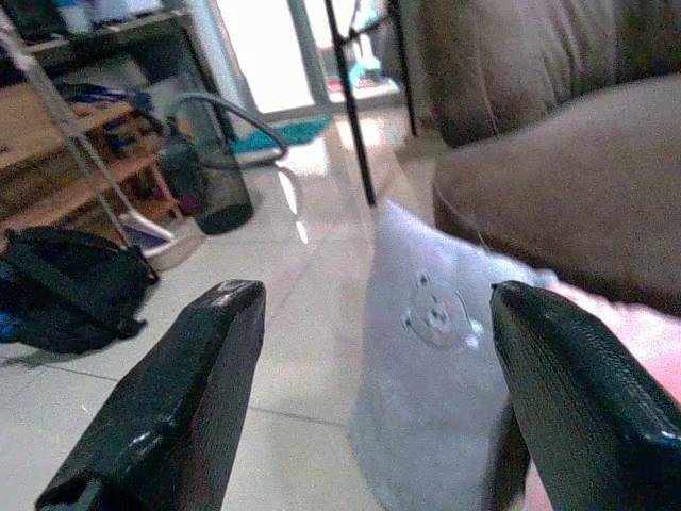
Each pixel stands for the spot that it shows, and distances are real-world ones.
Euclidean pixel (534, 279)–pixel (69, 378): 1056 mm.
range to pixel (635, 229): 390 mm.
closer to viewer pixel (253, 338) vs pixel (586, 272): Pixel (253, 338).
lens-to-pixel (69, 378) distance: 1007 mm.
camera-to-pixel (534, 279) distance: 401 mm.
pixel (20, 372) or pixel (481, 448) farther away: Pixel (20, 372).
